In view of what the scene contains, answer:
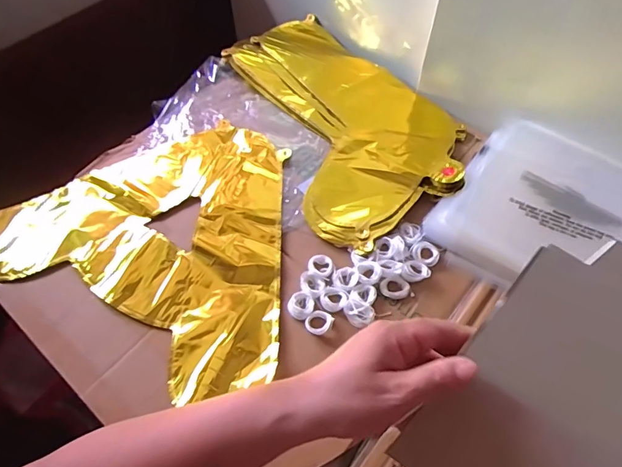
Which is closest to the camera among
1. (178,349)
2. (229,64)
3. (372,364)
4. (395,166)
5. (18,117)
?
(372,364)

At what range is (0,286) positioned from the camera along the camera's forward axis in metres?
0.500

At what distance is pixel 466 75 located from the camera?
23.46 inches

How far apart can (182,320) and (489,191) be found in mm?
380

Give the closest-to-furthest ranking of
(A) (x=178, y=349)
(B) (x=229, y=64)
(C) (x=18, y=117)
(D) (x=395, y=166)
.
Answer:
(A) (x=178, y=349)
(D) (x=395, y=166)
(B) (x=229, y=64)
(C) (x=18, y=117)

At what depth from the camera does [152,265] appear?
0.505 m

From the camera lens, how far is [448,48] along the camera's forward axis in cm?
58.4

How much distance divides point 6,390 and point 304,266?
3.149ft

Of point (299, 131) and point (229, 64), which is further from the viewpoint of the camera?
point (229, 64)

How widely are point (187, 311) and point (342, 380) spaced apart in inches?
9.39

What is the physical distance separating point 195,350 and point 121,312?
3.89 inches

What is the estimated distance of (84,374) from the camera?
1.449 ft

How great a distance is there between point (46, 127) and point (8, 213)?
20.10 inches

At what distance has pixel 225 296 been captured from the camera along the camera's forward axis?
0.476 meters

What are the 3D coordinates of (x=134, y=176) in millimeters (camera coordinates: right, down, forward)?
(-250, -81, 621)

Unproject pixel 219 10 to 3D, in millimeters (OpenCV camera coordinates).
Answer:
(-270, -657, 1320)

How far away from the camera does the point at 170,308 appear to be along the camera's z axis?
0.477 metres

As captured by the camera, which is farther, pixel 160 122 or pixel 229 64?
pixel 229 64

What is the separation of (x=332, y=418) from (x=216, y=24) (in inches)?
52.22

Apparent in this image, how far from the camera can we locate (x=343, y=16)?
2.467 feet

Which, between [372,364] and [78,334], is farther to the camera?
[78,334]

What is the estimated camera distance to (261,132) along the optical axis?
0.621 metres

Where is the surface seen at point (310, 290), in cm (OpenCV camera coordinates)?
(-0.1, 6.2, 47.8)
